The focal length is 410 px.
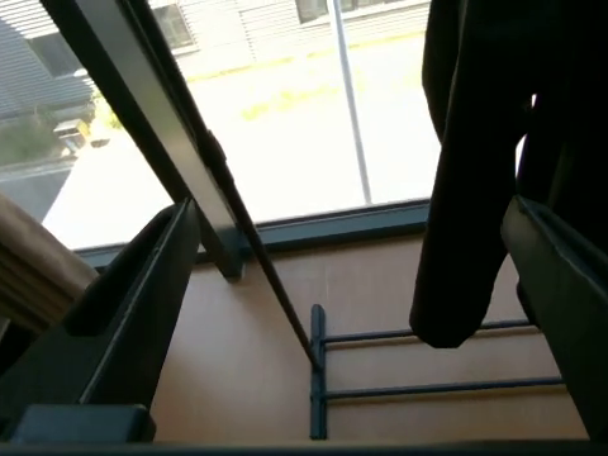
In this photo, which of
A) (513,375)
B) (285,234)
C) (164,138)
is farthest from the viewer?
(285,234)

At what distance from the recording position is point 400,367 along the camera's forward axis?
47.29 inches

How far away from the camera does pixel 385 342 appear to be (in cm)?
126.5

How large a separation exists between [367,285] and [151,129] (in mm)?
936

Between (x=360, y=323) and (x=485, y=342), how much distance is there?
1.281 ft

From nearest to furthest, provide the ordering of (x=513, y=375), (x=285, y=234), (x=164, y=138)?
(x=164, y=138) < (x=513, y=375) < (x=285, y=234)

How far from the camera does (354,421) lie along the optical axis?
1153 millimetres

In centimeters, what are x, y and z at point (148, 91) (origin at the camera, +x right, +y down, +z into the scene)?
(-27.4, -24.1, 73.5)

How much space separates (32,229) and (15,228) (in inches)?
1.58

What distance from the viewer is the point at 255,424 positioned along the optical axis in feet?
4.014

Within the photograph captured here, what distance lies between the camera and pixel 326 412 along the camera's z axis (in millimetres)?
1185

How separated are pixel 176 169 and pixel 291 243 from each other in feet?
2.652

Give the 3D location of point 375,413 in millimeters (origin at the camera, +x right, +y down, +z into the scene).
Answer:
(205, 531, 1148)

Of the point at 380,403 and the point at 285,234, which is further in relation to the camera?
the point at 285,234

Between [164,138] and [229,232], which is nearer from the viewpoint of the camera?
[164,138]

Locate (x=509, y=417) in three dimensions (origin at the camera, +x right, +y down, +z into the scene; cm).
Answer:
(54.6, 50.3, 104.3)

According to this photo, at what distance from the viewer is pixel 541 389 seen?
1.063m

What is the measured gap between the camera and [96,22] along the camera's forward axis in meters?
0.605

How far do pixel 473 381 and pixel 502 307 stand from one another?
25.7cm

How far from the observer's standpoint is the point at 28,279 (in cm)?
107.8

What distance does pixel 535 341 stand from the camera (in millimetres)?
1133

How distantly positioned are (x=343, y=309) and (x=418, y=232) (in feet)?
1.326
